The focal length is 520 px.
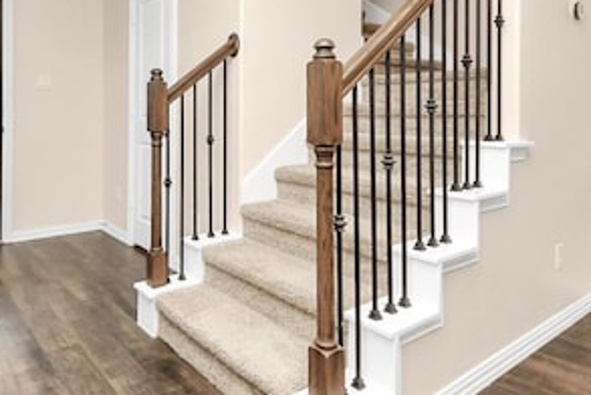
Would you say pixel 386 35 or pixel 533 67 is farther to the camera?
pixel 533 67

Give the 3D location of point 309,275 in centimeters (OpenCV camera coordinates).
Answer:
(4, 31, 234)

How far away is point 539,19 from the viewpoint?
2.49 meters

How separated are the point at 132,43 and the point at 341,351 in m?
3.07

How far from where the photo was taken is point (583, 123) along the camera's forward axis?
2971 millimetres

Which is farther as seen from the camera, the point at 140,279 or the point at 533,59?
the point at 140,279

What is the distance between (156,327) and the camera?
257cm

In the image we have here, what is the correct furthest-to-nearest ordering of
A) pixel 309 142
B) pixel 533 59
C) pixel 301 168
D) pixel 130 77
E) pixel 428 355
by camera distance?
pixel 130 77 > pixel 301 168 > pixel 533 59 > pixel 428 355 > pixel 309 142

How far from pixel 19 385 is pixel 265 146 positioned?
1.65 metres

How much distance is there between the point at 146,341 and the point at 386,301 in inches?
46.7

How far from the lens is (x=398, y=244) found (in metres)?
2.17

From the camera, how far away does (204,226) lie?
3.20 meters

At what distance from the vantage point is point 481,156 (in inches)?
93.4

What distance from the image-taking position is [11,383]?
2.10m

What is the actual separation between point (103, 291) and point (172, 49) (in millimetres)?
1606

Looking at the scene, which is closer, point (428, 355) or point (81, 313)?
point (428, 355)

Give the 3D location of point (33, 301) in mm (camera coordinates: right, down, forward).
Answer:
(-1512, 578, 2922)

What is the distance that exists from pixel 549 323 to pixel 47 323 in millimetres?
2460

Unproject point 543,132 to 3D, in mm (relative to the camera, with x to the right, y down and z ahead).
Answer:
(1152, -340, 2625)

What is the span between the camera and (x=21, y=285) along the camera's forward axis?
124 inches

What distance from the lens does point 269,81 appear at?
291 centimetres

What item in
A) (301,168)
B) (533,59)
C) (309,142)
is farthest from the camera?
(301,168)

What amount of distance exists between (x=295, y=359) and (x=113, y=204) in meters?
2.89
